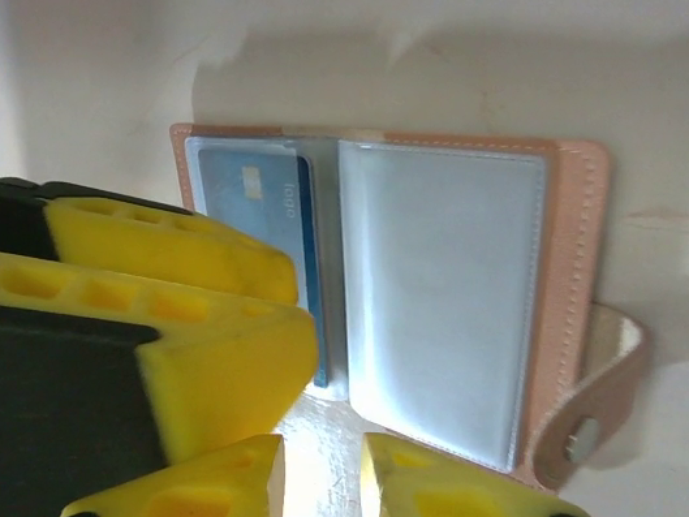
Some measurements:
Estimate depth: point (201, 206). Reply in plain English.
Point (201, 206) sits about 202 mm away.
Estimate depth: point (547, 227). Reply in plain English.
Point (547, 227) sits about 129 mm away.
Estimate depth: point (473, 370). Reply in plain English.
Point (473, 370) sits about 155 mm away.
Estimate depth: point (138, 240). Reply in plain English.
Point (138, 240) sits about 123 mm away.
